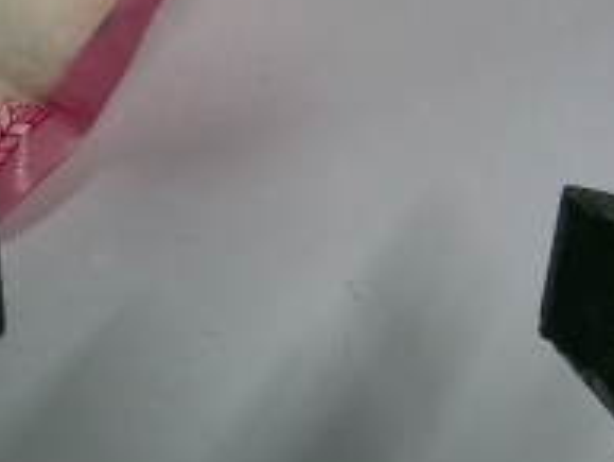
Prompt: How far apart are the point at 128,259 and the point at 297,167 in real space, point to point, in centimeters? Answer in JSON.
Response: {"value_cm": 4.2}

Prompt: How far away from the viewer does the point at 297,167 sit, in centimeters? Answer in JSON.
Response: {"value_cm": 15.0}

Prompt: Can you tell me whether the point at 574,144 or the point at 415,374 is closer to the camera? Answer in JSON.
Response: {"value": "point at 415,374"}

